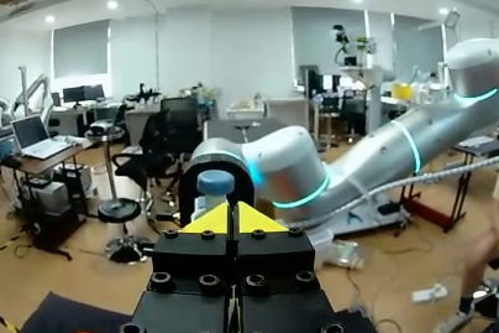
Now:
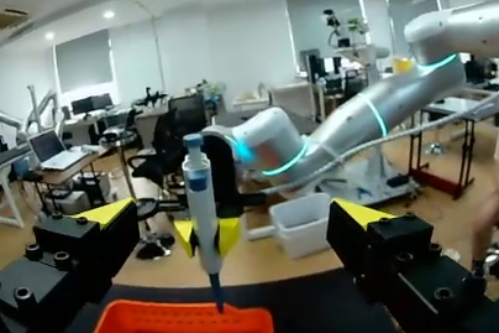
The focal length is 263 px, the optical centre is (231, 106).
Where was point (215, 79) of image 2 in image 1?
[211, 84]
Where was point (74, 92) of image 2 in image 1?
[67, 79]
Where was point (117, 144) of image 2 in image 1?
[104, 138]
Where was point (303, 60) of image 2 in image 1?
[302, 74]
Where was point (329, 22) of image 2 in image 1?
[338, 38]
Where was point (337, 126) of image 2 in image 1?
[368, 157]
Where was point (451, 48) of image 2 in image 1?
[497, 82]
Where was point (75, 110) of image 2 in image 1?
[66, 98]
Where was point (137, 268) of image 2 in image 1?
[111, 273]
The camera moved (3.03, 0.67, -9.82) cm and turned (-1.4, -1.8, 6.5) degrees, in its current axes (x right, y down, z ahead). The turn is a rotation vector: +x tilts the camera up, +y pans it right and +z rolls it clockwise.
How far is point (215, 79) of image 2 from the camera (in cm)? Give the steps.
Same point in image 1: (211, 84)
Lens distortion: small
With the camera's turn undone = (211, 84) rotated by (1.4, 1.8, -6.5) degrees = (217, 80)
Disparity in x = 217 - 215 = 2 px, too small to triangulate
Estimated depth ≈ 495.3 cm
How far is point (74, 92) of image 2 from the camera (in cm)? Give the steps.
Same point in image 1: (67, 79)
Lens distortion: too large to triangulate
Estimated depth ≈ 511.8 cm
